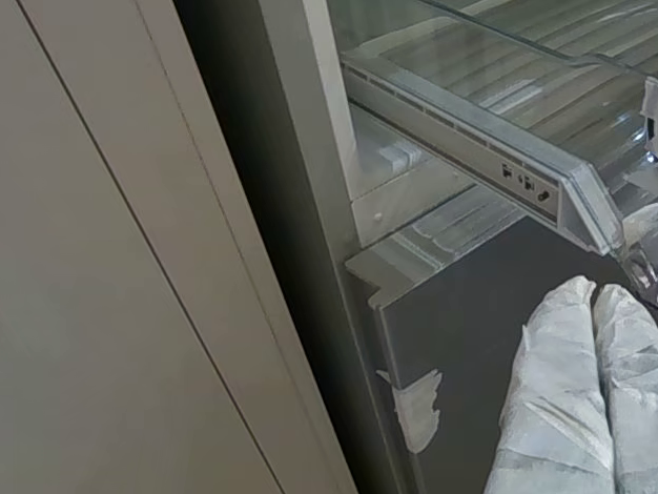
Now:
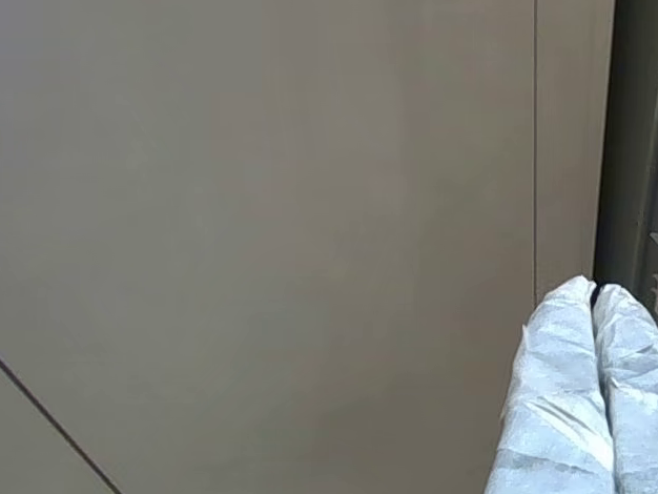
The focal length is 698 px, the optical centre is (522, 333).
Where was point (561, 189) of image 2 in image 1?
[253, 361]
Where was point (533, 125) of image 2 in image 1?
[183, 314]
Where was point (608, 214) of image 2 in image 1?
[324, 356]
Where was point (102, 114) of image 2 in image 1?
out of view
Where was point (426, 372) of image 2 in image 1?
out of view
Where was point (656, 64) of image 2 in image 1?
[311, 209]
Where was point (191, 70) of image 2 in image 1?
out of view
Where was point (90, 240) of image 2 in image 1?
out of view
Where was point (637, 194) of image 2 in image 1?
[345, 338]
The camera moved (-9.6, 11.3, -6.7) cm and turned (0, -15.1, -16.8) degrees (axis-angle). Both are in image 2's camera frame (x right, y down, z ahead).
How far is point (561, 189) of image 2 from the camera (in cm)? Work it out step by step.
In image 1: (253, 361)
Lens distortion: small
Without the rotation = (253, 361) rotated by (0, 15.1, 16.8) degrees = (450, 311)
Shift in y = 311 - 189 = 122 px
Pixels from centre = 311 - 333 = -22 px
Depth = (focal length * move down - pixels from centre * move ahead) / shift = (698 * 11.3 - (-22) * (-6.7)) / 122 = (7887.4 - 147.4) / 122 = 7740 / 122 = 63.4 cm
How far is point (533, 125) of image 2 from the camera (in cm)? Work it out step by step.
In image 1: (183, 314)
Lens distortion: small
Without the rotation = (183, 314) rotated by (0, 15.1, 16.8) degrees = (404, 252)
Shift in x = 404 - 533 = -129 px
Pixels from centre = 404 - 522 = -118 px
Depth = (focal length * move right - pixels from centre * move ahead) / shift = (698 * (-9.6) - (-118) * (-6.7)) / (-129) = (-6700.8 - 790.6) / (-129) = -7491.4 / (-129) = 58.1 cm
